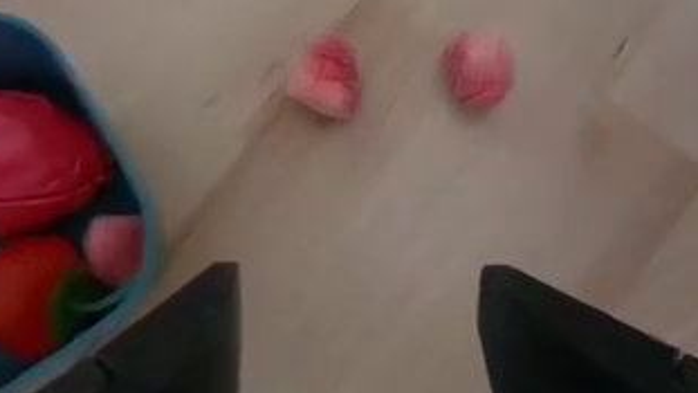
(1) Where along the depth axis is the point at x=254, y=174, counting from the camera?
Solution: Its depth is about 10.4 inches.
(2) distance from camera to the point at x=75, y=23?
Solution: Roughly 10.6 inches.
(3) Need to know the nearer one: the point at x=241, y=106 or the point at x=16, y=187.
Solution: Pretty sure it's the point at x=16, y=187.
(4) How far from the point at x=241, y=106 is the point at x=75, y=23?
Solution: Just about 2.9 inches.
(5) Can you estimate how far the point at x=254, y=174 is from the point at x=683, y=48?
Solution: I get 6.5 inches.
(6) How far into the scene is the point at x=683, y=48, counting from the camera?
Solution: Depth: 10.8 inches.
